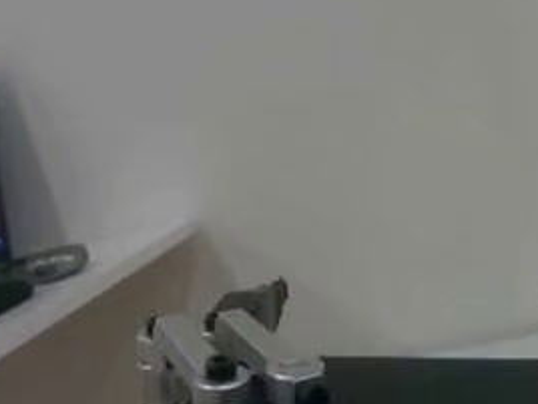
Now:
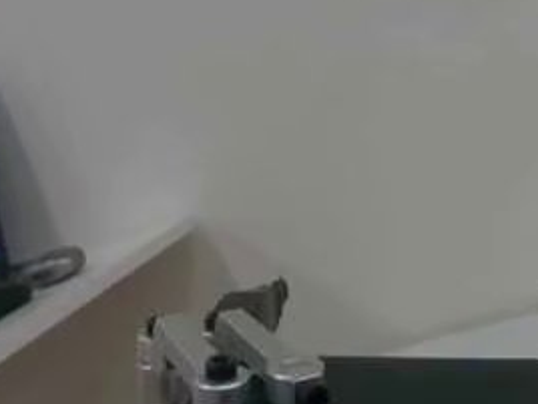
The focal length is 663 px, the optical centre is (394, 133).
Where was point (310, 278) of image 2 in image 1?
[309, 286]
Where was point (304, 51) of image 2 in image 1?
[316, 61]
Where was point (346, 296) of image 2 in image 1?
[344, 306]
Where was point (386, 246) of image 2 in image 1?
[387, 259]
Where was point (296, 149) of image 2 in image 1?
[303, 158]
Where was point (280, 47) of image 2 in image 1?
[292, 55]
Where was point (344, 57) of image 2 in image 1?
[356, 69]
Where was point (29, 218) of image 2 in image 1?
[33, 210]
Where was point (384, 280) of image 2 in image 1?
[383, 293]
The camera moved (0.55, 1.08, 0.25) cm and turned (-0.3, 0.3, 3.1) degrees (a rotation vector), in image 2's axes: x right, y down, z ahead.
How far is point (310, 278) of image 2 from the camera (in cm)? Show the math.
Same point in image 1: (309, 286)
Lens distortion: small
With the camera's turn undone = (309, 286) rotated by (0.3, -0.3, -3.1) degrees = (314, 287)
Disparity in y = 287 - 278 = 9 px, too small to triangulate
Depth by eye ≈ 73.7 cm
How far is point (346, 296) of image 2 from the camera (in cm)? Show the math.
Same point in image 1: (344, 306)
Lens distortion: small
With the camera's turn undone = (344, 306) rotated by (0.3, -0.3, -3.1) degrees = (350, 305)
Disparity in y = 305 - 296 = 9 px, too small to triangulate
Depth by eye ≈ 73.2 cm
